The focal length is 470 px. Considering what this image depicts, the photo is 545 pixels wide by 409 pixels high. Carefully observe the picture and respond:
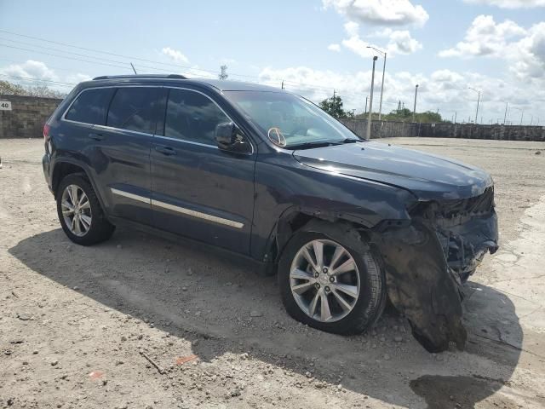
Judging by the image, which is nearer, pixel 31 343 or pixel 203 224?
pixel 31 343

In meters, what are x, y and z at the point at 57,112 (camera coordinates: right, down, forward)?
(-2.60, -1.12, 5.70)

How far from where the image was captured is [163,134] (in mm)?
4523

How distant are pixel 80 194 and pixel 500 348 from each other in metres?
4.51

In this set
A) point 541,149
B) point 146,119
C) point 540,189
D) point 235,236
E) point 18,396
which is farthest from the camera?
point 541,149

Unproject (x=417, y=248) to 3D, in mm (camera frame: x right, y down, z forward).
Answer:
(974, 294, 3152)

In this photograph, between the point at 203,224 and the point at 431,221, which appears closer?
the point at 431,221

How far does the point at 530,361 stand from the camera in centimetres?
334

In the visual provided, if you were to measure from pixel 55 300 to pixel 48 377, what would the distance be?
1.22 meters

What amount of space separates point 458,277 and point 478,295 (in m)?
1.30

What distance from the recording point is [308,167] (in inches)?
141

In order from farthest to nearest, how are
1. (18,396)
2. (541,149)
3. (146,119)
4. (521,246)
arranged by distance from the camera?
(541,149) > (521,246) > (146,119) > (18,396)

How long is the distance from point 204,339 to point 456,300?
1808 millimetres

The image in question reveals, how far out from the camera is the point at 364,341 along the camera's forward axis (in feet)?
11.6

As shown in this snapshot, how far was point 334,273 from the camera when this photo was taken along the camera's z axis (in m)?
3.48

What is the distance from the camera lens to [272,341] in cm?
350

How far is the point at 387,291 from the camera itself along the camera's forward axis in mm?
3340

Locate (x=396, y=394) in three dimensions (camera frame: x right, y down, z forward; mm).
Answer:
(765, 1175, 2902)

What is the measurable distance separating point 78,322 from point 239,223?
1.48 metres

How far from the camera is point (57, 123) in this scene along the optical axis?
559 centimetres

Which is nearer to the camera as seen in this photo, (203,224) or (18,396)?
(18,396)

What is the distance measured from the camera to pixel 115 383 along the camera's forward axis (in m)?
2.92

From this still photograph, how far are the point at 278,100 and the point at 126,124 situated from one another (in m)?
1.61
